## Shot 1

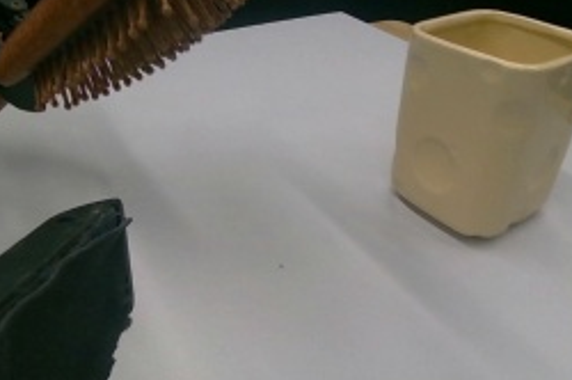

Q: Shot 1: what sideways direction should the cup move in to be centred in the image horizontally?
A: Left
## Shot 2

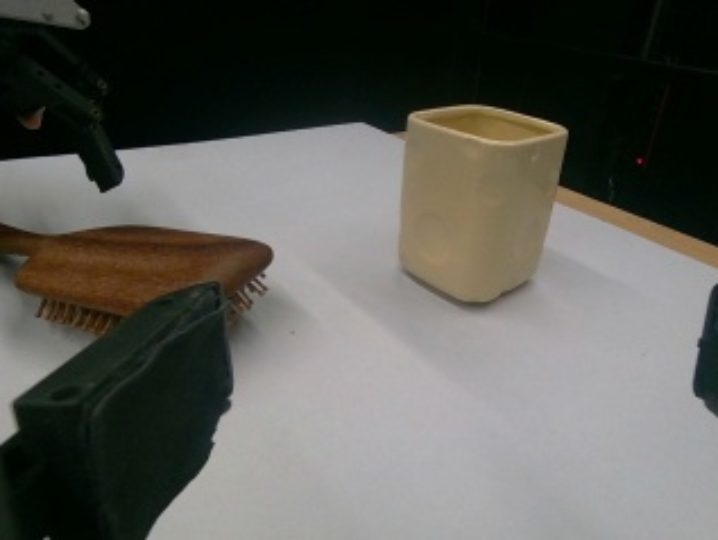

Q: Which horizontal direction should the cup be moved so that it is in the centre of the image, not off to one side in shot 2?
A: Left
